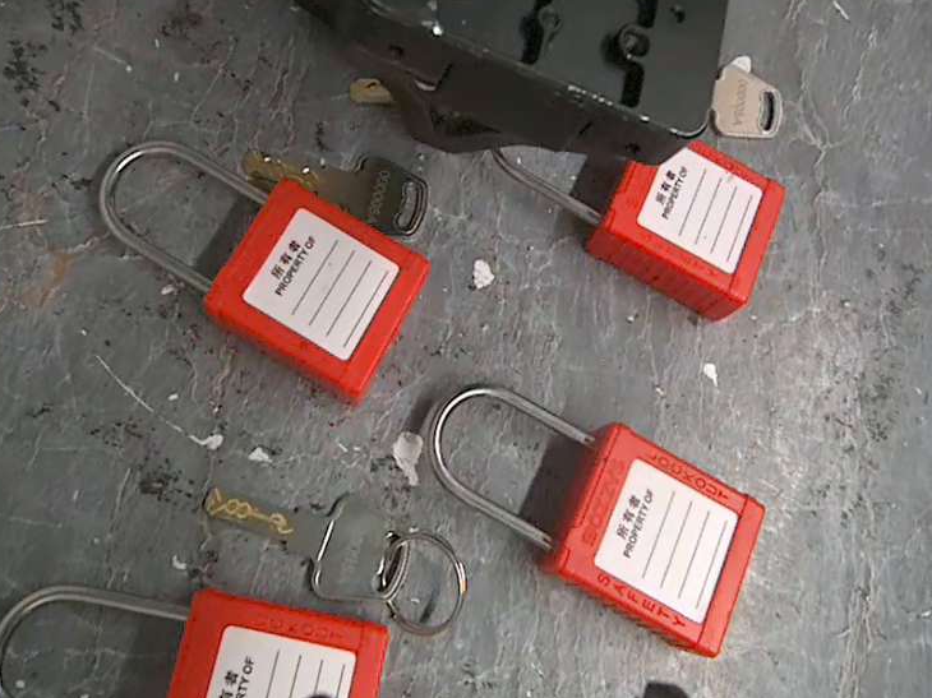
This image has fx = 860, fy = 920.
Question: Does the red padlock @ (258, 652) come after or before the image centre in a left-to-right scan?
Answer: before

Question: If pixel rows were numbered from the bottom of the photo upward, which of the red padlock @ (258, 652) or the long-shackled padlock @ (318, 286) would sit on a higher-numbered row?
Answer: the long-shackled padlock

